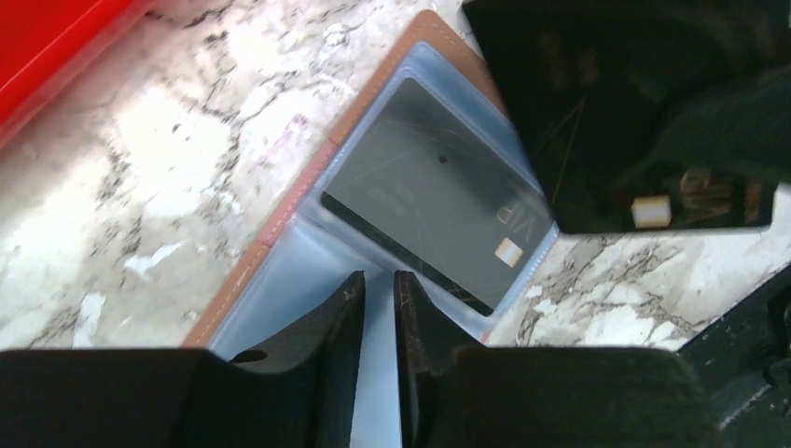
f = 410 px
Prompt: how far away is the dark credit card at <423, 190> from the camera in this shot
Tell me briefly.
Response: The camera sees the dark credit card at <423, 190> at a depth of 15.6 centimetres.

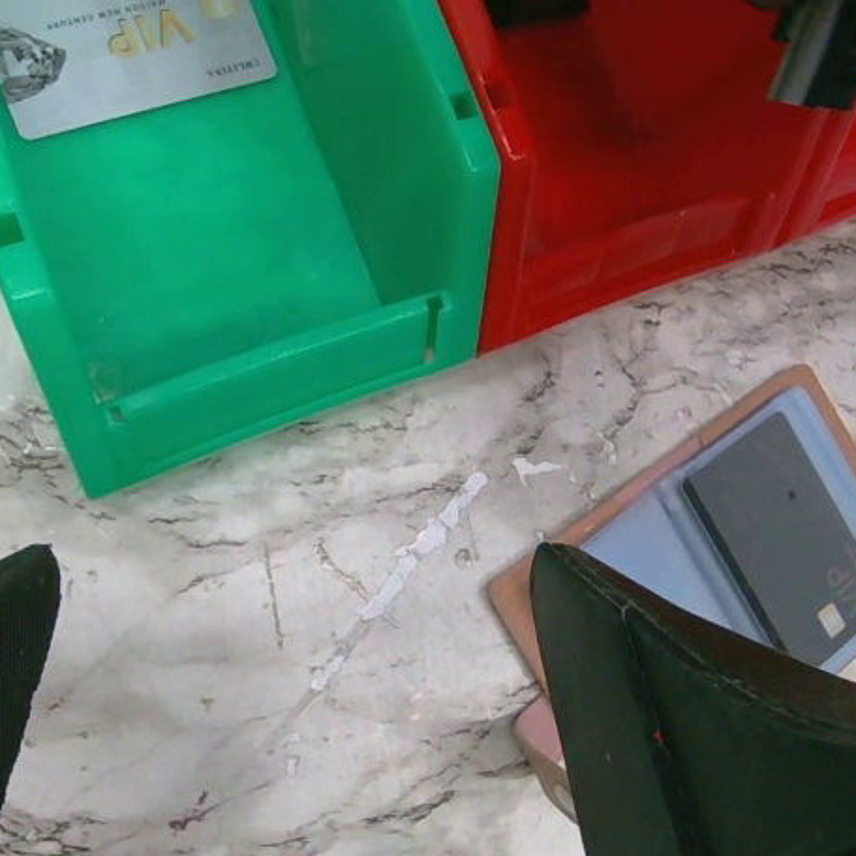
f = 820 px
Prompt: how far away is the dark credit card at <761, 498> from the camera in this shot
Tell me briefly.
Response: The camera sees the dark credit card at <761, 498> at a depth of 29.3 centimetres.

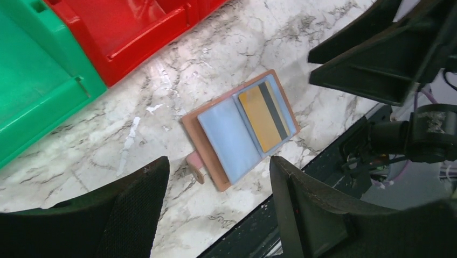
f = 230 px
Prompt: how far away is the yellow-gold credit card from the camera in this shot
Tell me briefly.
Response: The camera sees the yellow-gold credit card at a depth of 31.3 centimetres.

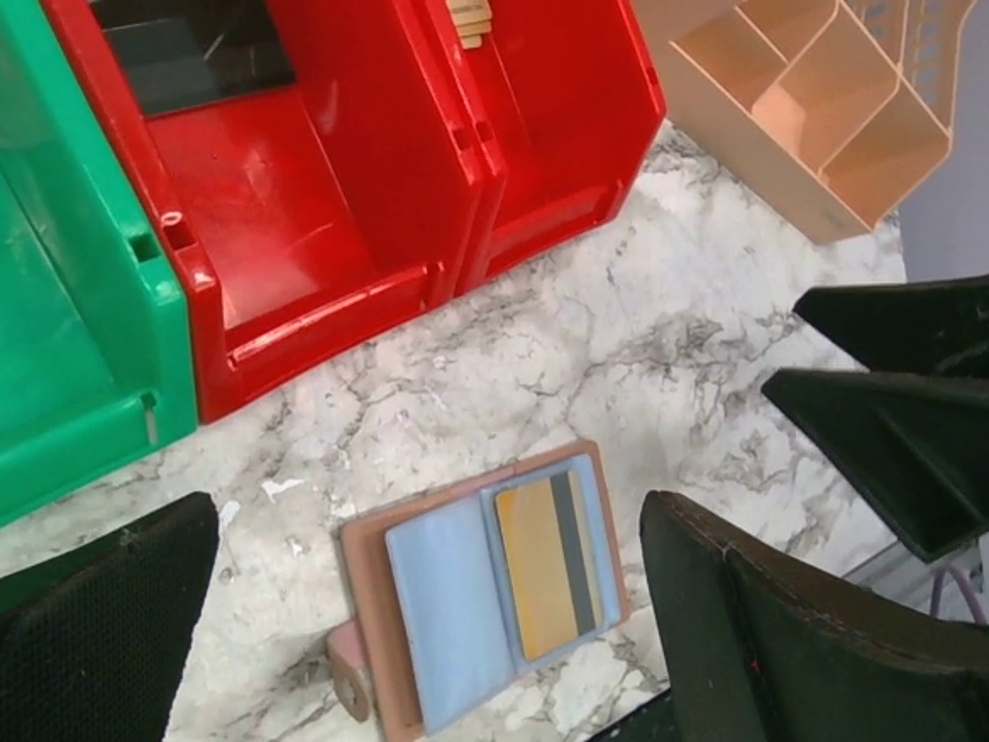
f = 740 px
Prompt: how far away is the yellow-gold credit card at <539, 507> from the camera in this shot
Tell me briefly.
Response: The camera sees the yellow-gold credit card at <539, 507> at a depth of 37.0 centimetres.

